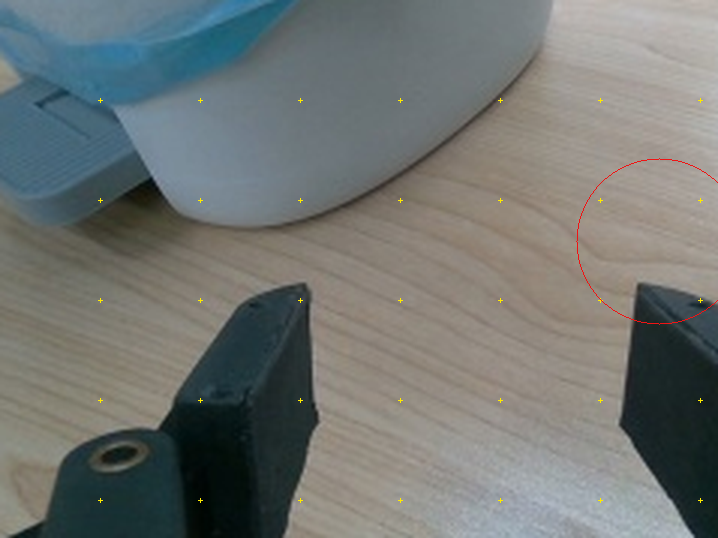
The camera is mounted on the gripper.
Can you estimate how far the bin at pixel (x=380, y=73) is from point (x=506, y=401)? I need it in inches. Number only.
4
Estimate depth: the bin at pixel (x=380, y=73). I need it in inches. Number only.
7
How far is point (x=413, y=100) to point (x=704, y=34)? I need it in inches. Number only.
5
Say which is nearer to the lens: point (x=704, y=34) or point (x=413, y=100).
point (x=413, y=100)
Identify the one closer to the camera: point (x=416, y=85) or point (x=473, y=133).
point (x=416, y=85)
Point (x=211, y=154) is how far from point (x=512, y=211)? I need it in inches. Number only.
3
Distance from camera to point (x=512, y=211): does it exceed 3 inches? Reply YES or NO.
YES.
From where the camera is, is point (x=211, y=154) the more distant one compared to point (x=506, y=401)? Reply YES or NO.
YES.
